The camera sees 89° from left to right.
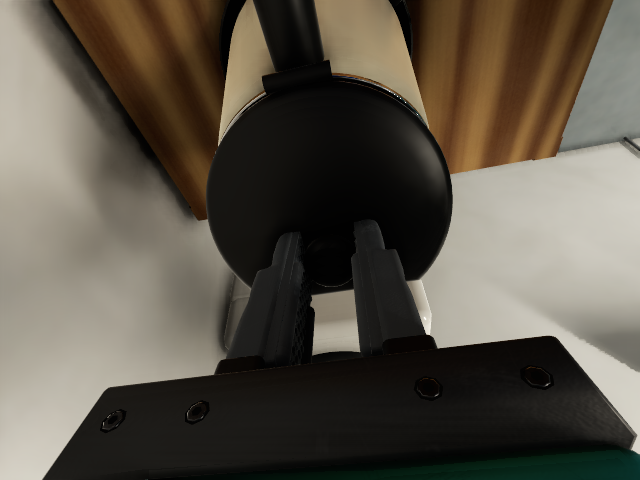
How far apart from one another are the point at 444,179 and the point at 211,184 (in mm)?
105

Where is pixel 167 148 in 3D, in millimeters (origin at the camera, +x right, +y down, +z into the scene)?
(-185, -111, 393)

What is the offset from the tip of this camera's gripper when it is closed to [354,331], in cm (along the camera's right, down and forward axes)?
(4.6, 13.1, 33.0)

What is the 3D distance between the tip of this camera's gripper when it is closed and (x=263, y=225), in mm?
35

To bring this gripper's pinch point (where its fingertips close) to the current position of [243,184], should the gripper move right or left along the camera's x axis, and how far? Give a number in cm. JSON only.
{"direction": "left", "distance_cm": 4.0}

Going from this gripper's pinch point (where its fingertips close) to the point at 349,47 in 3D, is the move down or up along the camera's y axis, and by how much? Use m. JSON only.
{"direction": "up", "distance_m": 0.097}

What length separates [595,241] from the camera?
1.09m

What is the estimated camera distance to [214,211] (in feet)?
0.51

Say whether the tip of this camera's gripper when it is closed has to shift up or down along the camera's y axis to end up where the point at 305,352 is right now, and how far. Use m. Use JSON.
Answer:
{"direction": "down", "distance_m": 0.034}

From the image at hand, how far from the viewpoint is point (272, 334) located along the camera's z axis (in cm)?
9.1

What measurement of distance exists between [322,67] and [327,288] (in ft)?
0.34

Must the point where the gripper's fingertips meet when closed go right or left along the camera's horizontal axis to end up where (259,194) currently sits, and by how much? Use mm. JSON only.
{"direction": "left", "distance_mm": 33}

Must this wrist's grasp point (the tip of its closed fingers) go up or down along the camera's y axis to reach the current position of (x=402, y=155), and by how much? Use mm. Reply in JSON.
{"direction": "up", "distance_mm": 41}

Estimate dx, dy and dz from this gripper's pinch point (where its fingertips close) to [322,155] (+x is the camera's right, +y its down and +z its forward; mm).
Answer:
(-5, -41, -16)

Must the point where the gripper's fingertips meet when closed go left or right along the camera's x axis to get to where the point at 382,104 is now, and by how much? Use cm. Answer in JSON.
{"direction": "right", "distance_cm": 2.0}

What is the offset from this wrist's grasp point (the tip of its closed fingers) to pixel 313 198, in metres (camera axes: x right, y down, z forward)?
(-0.009, -0.024, -0.009)

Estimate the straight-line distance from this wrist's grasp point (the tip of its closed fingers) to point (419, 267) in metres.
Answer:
0.04

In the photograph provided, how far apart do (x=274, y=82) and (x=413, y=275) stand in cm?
11.0

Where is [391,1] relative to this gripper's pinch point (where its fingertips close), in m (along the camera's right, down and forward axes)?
(0.051, -0.196, 0.105)

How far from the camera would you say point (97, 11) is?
290mm
